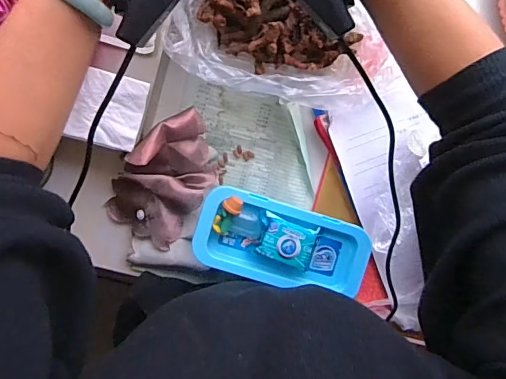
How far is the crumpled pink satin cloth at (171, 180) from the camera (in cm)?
52.4
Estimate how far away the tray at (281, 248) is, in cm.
45.5
